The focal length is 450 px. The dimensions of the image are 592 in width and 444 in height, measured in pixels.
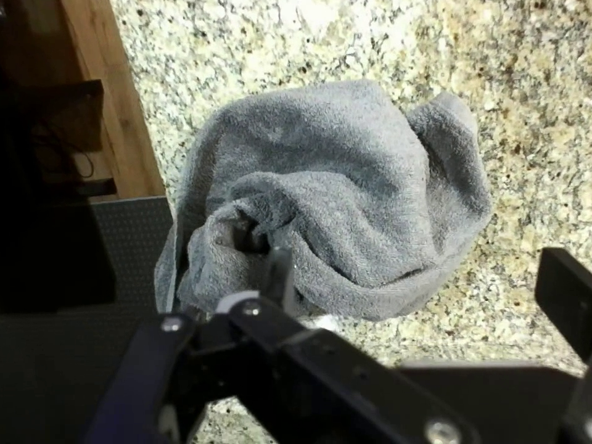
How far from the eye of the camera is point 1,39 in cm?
151.5

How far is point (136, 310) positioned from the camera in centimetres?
179.2

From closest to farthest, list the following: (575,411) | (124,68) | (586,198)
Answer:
(575,411), (586,198), (124,68)

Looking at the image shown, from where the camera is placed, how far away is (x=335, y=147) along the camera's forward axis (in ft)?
1.360

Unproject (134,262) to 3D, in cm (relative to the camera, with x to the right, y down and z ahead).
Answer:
(-58.8, 14.8, 171.0)

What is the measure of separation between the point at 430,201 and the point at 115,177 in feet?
4.567

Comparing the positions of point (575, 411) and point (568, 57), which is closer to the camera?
point (575, 411)

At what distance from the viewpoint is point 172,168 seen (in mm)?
545

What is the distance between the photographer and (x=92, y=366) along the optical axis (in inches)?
77.27

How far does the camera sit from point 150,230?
164.2cm

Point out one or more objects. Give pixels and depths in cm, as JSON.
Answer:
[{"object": "speckled granite countertop", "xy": [590, 141], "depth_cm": 41.7}, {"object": "grey terry-cloth towel", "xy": [337, 155], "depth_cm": 42.1}]

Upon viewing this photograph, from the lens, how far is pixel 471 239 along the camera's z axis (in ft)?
1.388

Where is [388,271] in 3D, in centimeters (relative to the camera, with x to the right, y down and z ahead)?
(7.5, 4.0, 36.1)

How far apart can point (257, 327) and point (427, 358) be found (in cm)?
47.3

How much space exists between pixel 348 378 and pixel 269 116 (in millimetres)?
400

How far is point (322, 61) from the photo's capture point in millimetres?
456

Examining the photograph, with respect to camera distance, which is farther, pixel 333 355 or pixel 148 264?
pixel 148 264

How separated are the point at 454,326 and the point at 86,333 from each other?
175.0 centimetres
